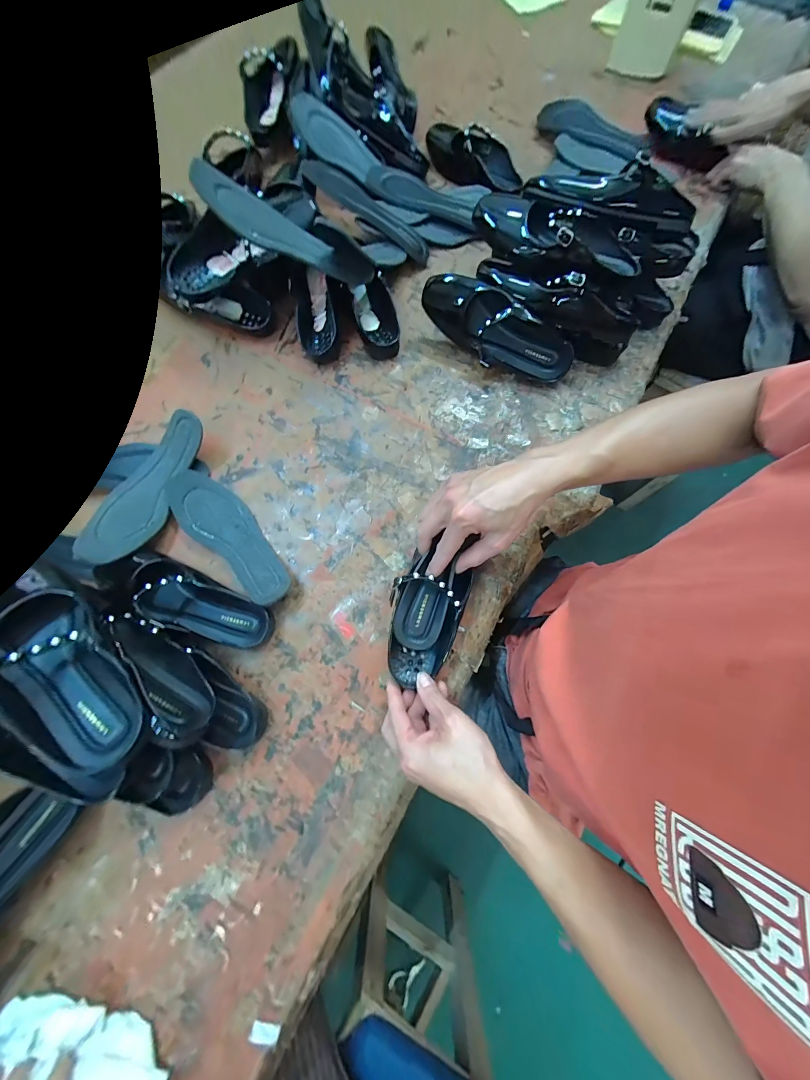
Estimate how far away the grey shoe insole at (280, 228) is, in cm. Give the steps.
Edges: (190, 183), (375, 274)
True size ≈ 26.9 cm
Apparent size = √((375 - 190)² + (274 - 183)²) = 206 px
Focal length ≈ 340 px
Distance = focal length × true size / apparent size = 340 × 26.9 / 206 = 44.4 cm
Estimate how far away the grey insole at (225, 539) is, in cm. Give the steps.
Edges: (175, 477), (289, 592)
True size ≈ 20.9 cm
Apparent size = √((289 - 175)² + (592 - 477)²) = 162 px
Distance = focal length × true size / apparent size = 340 × 20.9 / 162 = 43.9 cm
